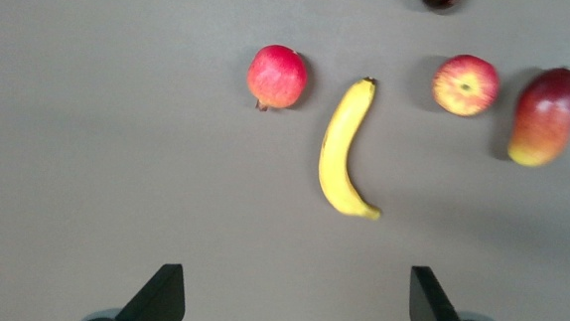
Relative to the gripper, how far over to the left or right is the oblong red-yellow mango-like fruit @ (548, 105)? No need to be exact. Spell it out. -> Right by twenty-seven centimetres.
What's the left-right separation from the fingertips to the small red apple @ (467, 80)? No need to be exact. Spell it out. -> Right by eighteen centimetres.
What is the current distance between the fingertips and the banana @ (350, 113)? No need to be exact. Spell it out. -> Thirty-five centimetres.
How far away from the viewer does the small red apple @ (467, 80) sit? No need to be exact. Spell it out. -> Forty-four centimetres.
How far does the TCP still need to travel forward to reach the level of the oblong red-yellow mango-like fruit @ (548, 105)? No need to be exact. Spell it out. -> Twenty-eight centimetres.
